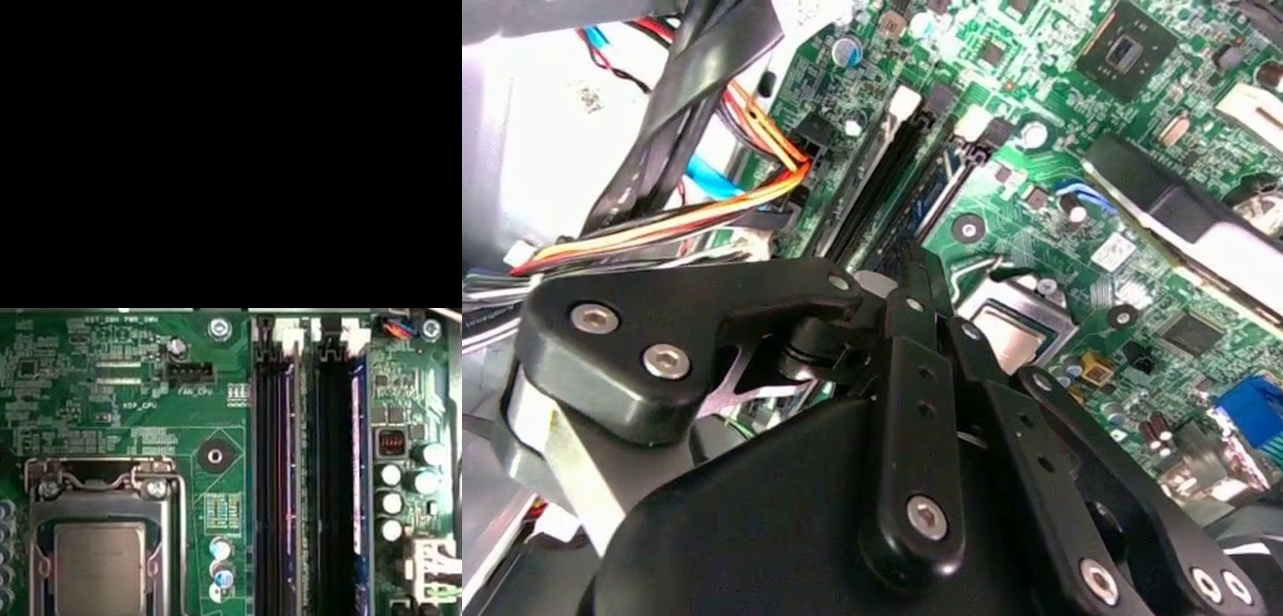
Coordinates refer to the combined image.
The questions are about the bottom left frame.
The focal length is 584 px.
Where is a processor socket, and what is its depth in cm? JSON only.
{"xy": [98, 572], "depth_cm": 18.9}
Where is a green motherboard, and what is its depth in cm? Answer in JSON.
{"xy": [129, 382], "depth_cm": 19.8}
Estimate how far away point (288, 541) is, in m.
0.19
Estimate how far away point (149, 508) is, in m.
0.19
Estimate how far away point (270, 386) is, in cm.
19.6
